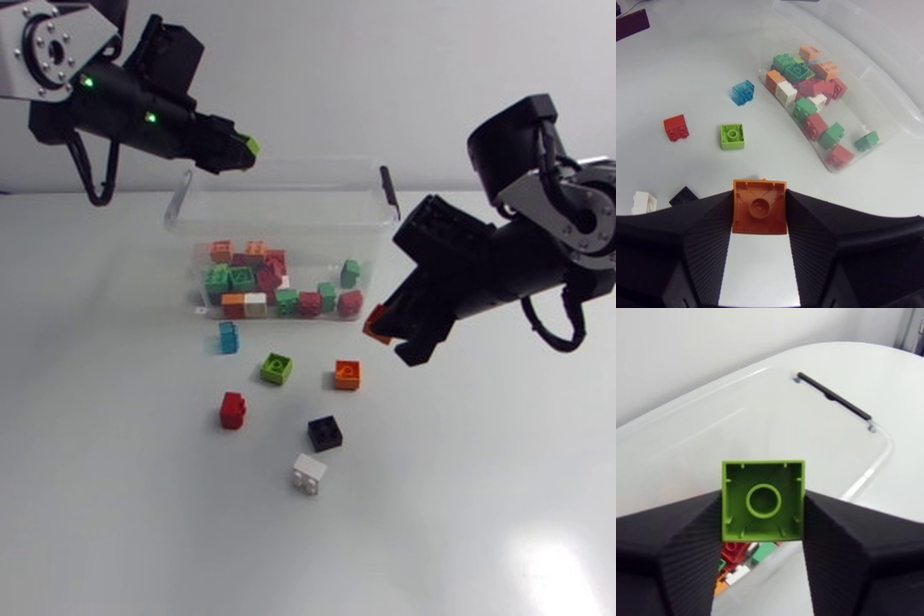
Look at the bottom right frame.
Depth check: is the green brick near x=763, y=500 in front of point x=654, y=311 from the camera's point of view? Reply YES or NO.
YES
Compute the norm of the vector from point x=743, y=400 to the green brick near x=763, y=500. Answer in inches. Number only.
8.9
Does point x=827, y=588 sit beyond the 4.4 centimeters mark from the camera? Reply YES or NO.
YES
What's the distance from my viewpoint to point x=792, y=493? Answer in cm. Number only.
10.4
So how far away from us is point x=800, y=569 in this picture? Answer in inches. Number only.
13.1
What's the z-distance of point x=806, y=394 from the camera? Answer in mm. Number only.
304
